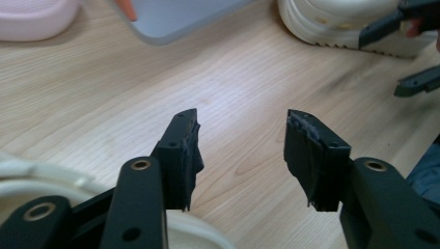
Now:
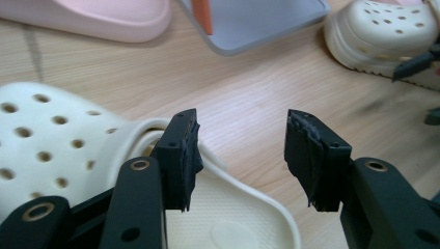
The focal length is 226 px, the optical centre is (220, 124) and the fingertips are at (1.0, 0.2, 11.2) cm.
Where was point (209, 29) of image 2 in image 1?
[131, 14]
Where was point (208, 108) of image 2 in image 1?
[137, 113]
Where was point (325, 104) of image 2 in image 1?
[284, 88]
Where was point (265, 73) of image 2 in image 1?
[209, 60]
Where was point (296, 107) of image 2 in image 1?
[249, 97]
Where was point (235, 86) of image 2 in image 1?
[172, 81]
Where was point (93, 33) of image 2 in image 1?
out of view
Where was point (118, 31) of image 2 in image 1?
[3, 27]
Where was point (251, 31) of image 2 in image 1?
[188, 11]
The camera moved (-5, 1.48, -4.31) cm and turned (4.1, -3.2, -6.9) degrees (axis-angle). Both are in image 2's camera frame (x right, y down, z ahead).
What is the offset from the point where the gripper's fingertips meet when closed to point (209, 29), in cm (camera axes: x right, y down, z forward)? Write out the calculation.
Match in image 1: (131, 14)
Lens distortion: small
Corrected for the turn = (131, 14) rotated by (-4.1, 3.2, 6.9) degrees = (160, 27)
Disparity in x = 160 − 209 = -49 px
Pixels from centre = 160 − 220 = -60 px
Depth = (focal length × move right − pixels from centre × move ahead) ÷ disparity = (226 × (-5) − (-60) × (-4.31)) ÷ (-49) = (-1130 − 258.6) ÷ (-49) = -1388.6 ÷ (-49) = 28.3 cm
Right of the camera = (x − centre x) × depth ÷ focal length = (209 − 220) × 28.3 ÷ 226 = -1.4 cm
Down from the camera = (y − centre y) × depth ÷ focal length = (29 − 124) × 28.3 ÷ 226 = -11.9 cm
Offset = (right, down, depth) − fingertips = (-1.4, -11.9, 28.3) − (1.0, 0.2, 11.2) = (-2.4, -12.1, 17.1) cm
Would the fingertips close on that exact spot? no
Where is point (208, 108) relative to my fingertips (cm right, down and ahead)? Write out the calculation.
Match in image 1: (137, 113)
Lens distortion: small
Corrected for the turn = (137, 113) rotated by (-4.1, 3.2, 6.9) degrees = (152, 120)
Disparity in x = 152 − 208 = -56 px
Pixels from centre = 152 − 220 = -68 px
Depth = (focal length × move right − pixels from centre × move ahead) ÷ disparity = (226 × (-5) − (-68) × (-4.31)) ÷ (-56) = (-1130 − 293.08) ÷ (-56) = -1423.08 ÷ (-56) = 25.4 cm
Right of the camera = (x − centre x) × depth ÷ focal length = (208 − 220) × 25.4 ÷ 226 = -1.3 cm
Down from the camera = (y − centre y) × depth ÷ focal length = (108 − 124) × 25.4 ÷ 226 = -1.8 cm
Offset = (right, down, depth) − fingertips = (-1.3, -1.8, 25.4) − (1.0, 0.2, 11.2) = (-2.3, -2.0, 14.2) cm
Would the fingertips close on that exact spot? no
